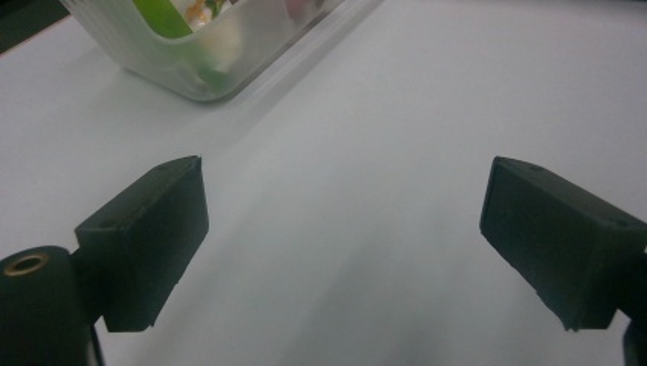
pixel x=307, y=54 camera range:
0.239 m
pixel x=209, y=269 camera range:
0.151 m
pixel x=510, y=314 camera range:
0.121 m
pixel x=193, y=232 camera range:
0.090 m
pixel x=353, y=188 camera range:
0.165 m
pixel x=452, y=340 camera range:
0.119 m
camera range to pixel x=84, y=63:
0.286 m
